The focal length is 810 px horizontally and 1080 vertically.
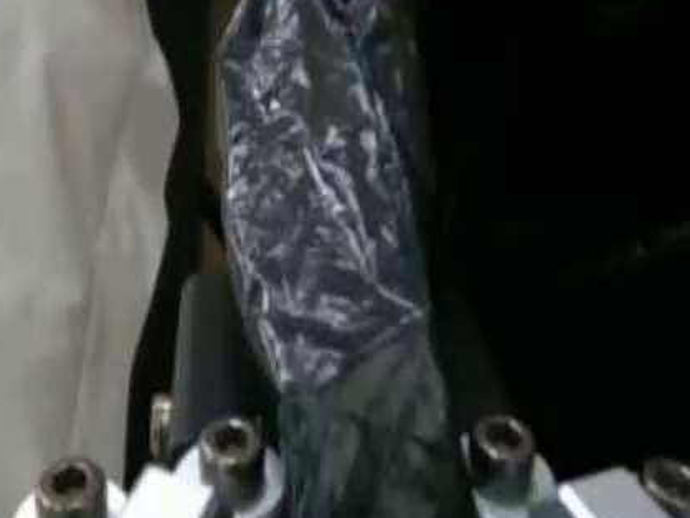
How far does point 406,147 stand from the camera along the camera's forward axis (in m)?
0.11

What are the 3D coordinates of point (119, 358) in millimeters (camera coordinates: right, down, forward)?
(-119, 39, 412)

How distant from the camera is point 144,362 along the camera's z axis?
437 mm

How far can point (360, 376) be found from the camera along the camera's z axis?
9.7 cm

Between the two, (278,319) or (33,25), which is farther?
(33,25)

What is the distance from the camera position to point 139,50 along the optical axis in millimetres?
506

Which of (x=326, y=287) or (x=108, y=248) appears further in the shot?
(x=108, y=248)

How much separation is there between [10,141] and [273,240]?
0.30 m

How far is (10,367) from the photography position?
12.74 inches

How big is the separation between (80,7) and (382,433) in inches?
15.92

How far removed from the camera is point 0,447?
0.31 meters

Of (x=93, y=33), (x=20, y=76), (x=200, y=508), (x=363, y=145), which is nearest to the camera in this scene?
(x=200, y=508)

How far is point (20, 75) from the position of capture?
38.0 centimetres

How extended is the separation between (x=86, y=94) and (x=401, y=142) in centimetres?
35.3

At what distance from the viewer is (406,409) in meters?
0.10

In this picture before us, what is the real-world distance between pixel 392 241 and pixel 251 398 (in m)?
0.03

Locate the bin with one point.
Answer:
(375,292)

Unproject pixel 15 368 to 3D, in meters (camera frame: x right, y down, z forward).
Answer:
(-0.140, 0.035, 0.326)
